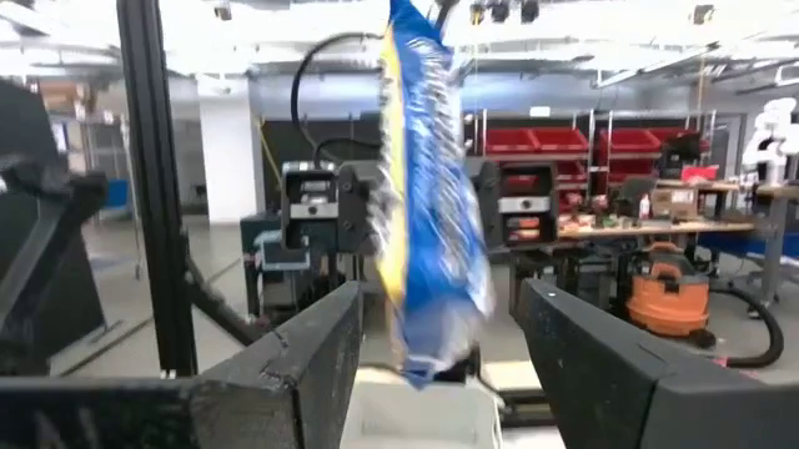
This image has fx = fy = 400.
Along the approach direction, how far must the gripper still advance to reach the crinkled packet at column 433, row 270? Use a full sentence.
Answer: Measured along the approach axis, the fingertips are short of the crinkled packet at column 433, row 270 by 3.5 cm.
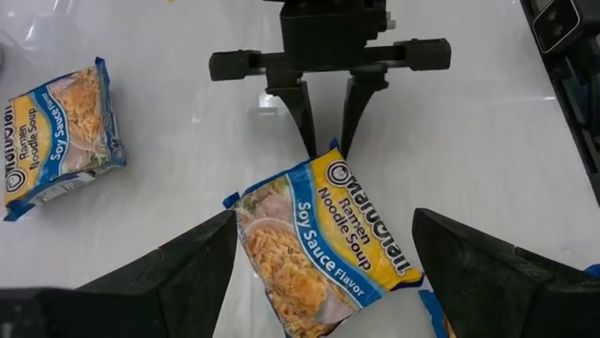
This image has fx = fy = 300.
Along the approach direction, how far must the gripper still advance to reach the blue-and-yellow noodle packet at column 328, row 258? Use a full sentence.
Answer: Measured along the approach axis, the fingertips are short of the blue-and-yellow noodle packet at column 328, row 258 by 9.2 cm.
